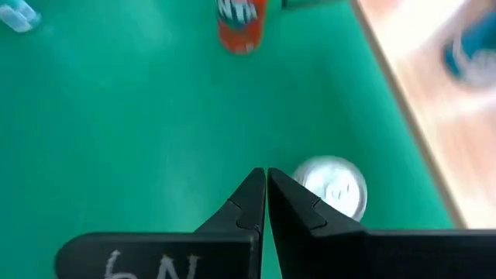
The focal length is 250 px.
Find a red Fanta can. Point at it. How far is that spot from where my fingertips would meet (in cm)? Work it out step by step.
Where the fingertips would meet: at (271, 180), depth: about 10.9 cm
Red Fanta can: at (240, 12), depth: about 28.8 cm
Ahead = object depth - fingertip depth = 28.8 - 10.9 = 17.9 cm
Right of the fingertips: about -1.7 cm
Down from the fingertips: about -16.1 cm
Total distance = sqrt(ahead^2 + right^2 + down^2) = sqrt(17.9^2 + (-1.7)^2 + (-16.1)^2) = 24.1 cm
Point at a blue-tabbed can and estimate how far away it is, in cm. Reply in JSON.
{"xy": [470, 50], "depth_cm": 18.9}
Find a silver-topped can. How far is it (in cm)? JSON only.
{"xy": [331, 177], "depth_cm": 21.5}
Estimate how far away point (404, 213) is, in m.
0.328
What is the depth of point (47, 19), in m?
0.375
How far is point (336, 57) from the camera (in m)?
0.381
